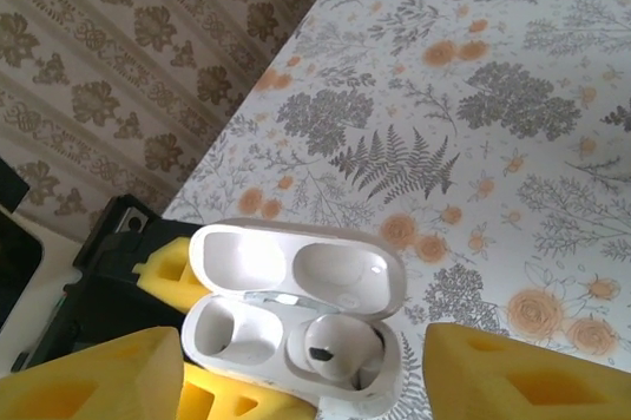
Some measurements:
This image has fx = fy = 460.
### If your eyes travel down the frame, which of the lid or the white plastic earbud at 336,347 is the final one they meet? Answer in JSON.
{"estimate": "the white plastic earbud"}

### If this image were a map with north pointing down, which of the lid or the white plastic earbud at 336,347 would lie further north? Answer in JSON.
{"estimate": "the white plastic earbud"}

